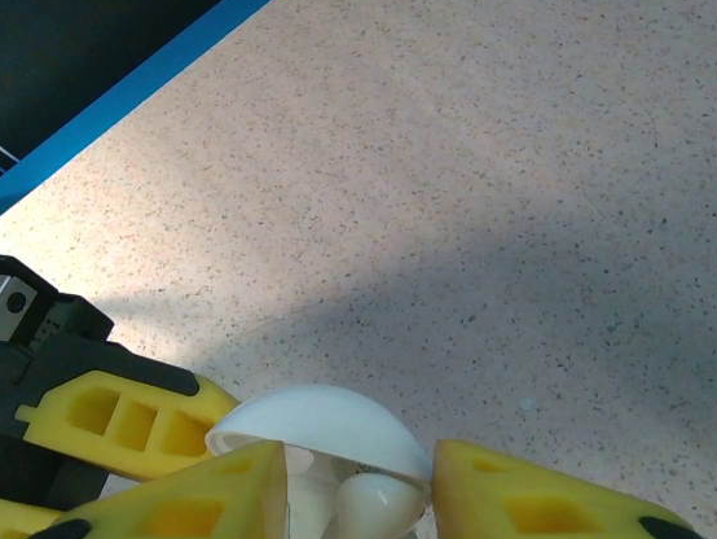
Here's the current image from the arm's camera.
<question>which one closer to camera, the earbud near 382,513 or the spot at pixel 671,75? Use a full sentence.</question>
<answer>The nearer to the camera, of the earbud near 382,513 and the spot at pixel 671,75, is the earbud near 382,513.</answer>
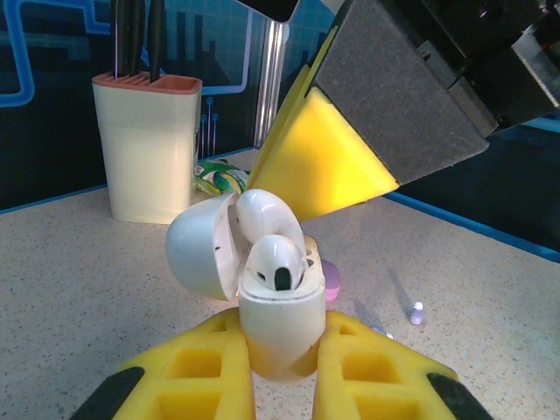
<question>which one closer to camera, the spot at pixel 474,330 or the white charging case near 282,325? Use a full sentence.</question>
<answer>The nearer to the camera, of the spot at pixel 474,330 and the white charging case near 282,325, is the white charging case near 282,325.</answer>
